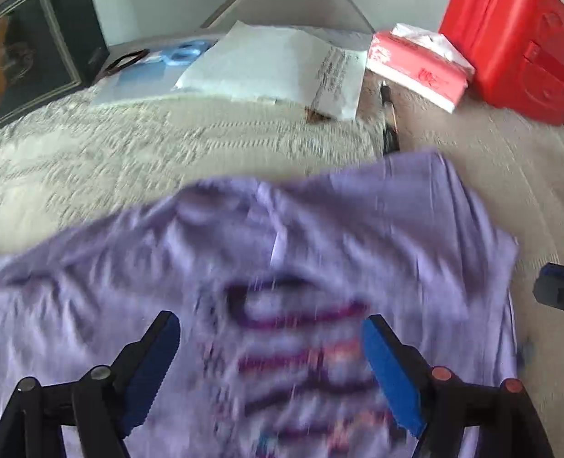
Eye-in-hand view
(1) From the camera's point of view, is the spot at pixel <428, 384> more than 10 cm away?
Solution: No.
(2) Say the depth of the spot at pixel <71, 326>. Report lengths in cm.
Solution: About 14.0 cm.
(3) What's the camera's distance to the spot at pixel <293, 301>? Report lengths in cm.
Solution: Looks like 15.9 cm.
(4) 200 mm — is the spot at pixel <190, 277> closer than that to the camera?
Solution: Yes.
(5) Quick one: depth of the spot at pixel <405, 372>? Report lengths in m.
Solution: 0.071 m.
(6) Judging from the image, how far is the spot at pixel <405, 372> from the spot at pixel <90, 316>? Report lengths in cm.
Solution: 17.7 cm
